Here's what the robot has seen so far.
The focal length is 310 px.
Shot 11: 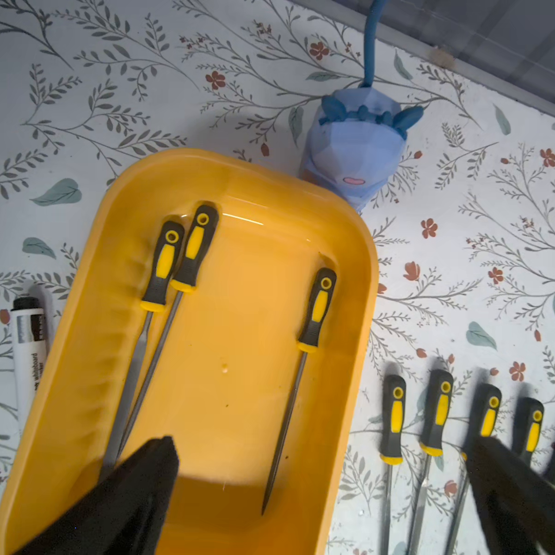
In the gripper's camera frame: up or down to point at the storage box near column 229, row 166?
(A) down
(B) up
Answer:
(B) up
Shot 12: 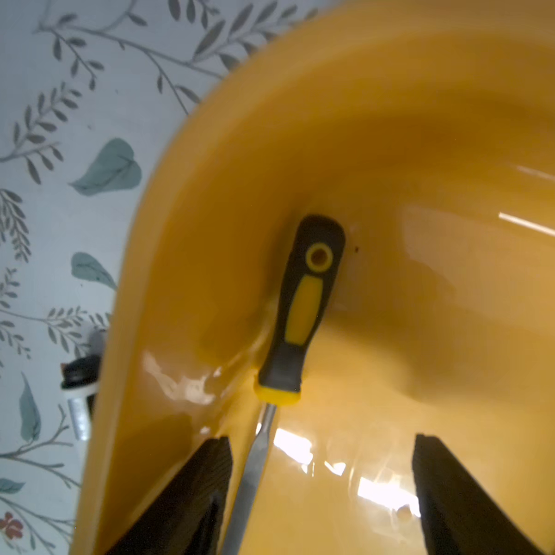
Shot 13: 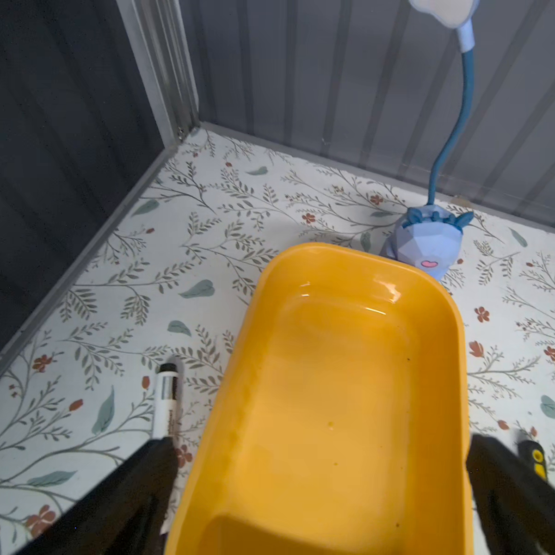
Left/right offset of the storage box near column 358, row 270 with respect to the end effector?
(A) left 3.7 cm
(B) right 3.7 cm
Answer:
(B) right 3.7 cm
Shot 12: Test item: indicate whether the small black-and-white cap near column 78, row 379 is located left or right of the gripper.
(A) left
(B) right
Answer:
(A) left
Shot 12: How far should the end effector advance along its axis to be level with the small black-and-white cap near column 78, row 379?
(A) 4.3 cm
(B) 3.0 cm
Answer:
(B) 3.0 cm
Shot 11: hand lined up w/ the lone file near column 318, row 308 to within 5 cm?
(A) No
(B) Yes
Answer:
(B) Yes
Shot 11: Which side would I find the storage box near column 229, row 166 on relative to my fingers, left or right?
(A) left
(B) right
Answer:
(A) left
